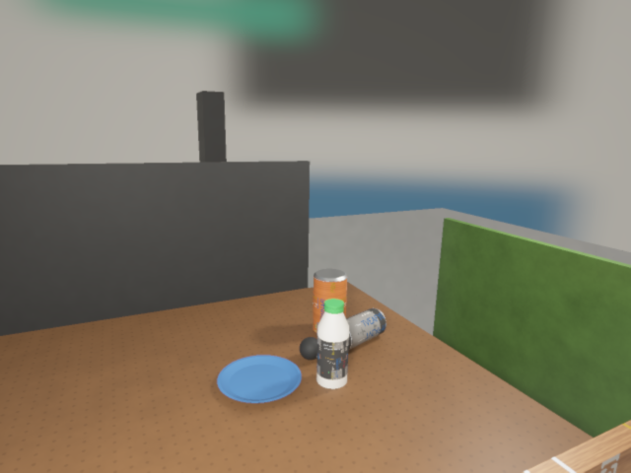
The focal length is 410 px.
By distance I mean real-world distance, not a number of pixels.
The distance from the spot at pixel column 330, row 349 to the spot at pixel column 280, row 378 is 10.4cm.
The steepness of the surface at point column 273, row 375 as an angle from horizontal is 0°.
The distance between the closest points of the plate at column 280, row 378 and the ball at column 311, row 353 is 2.3cm.
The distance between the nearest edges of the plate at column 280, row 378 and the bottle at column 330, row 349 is 2.5cm.
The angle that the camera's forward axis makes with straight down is 76°.
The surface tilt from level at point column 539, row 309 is 90°.
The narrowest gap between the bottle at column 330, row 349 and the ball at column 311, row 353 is 2.8cm.
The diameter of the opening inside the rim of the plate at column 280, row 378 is 12.3cm.
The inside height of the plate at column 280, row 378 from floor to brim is 0.7cm.
